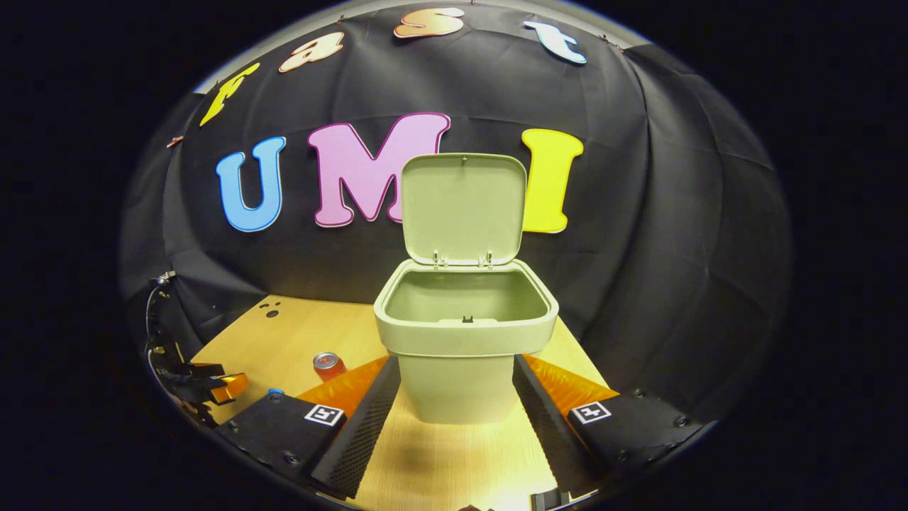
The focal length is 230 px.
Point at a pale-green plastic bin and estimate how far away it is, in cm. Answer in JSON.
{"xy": [462, 282], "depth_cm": 39.9}
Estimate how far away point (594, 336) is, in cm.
69.0
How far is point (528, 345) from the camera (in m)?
0.203
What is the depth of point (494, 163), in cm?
30.3
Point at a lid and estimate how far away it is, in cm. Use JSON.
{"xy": [462, 187], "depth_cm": 32.3}
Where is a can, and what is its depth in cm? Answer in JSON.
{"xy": [329, 366], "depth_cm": 31.8}
